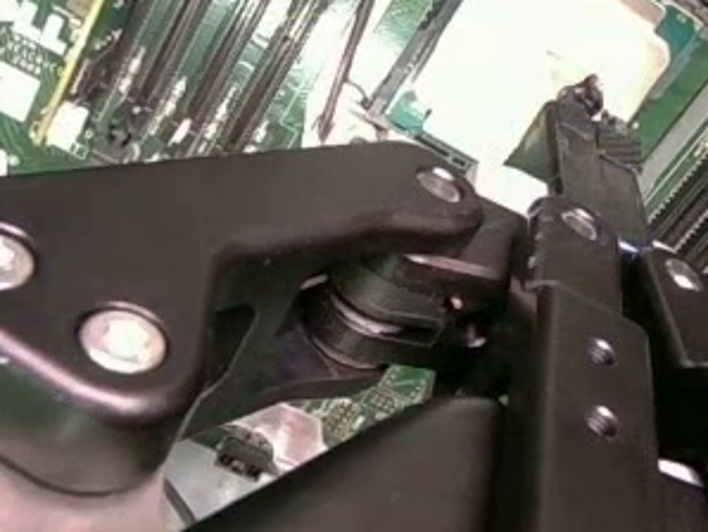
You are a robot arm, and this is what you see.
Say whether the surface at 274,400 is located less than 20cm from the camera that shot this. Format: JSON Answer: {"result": true}
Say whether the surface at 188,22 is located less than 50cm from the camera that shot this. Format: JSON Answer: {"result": true}
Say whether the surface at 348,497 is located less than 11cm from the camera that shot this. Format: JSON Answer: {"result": true}
